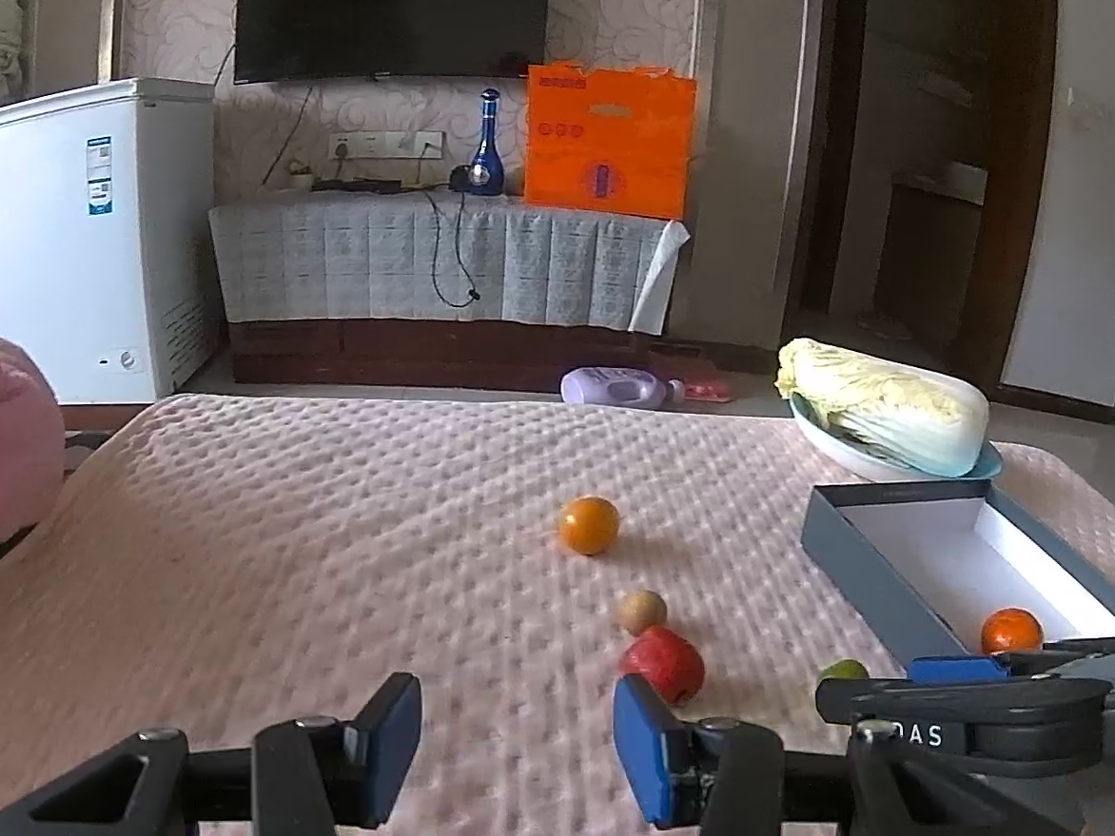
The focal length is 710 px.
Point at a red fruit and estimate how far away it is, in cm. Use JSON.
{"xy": [665, 659], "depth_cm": 30.0}
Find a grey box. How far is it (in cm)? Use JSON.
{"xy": [925, 560], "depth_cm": 41.9}
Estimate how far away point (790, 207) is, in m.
1.979
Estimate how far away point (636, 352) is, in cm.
184.3
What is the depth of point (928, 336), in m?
2.816
